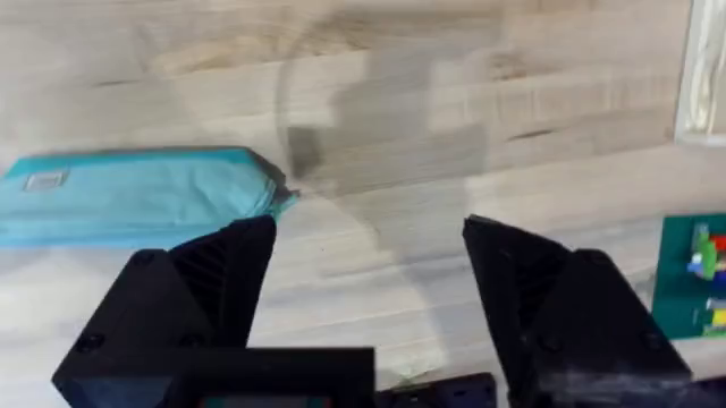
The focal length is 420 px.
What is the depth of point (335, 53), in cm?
38.9
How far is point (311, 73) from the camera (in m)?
0.391
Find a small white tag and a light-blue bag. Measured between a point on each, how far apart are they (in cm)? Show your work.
Small white tag: pixel (41, 180), depth ≈ 32.7 cm
Light-blue bag: pixel (142, 198), depth ≈ 32.7 cm
Difference across the image ≈ 8.1 cm
Depth difference = 32.7 − 32.7 = 0.0 cm
Total distance = √(difference across the image² + depth difference²) = √(8.1² + 0.0²) = 8.1 cm
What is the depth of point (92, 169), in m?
0.336
